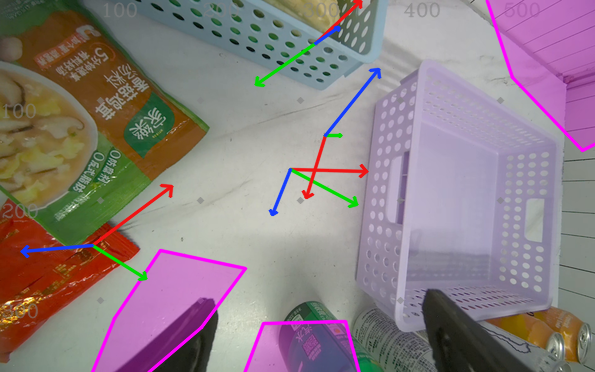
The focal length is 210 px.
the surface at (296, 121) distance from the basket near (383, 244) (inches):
6.2
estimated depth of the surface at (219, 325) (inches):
8.1
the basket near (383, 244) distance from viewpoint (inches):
8.9
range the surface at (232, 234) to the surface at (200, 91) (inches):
5.2
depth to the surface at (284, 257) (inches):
9.2
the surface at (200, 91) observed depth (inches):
7.8
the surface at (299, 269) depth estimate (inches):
9.5
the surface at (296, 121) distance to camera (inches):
9.3
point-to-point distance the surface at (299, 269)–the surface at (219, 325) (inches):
3.7
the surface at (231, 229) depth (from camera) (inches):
8.2
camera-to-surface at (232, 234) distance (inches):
8.2
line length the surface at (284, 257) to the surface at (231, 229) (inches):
2.6
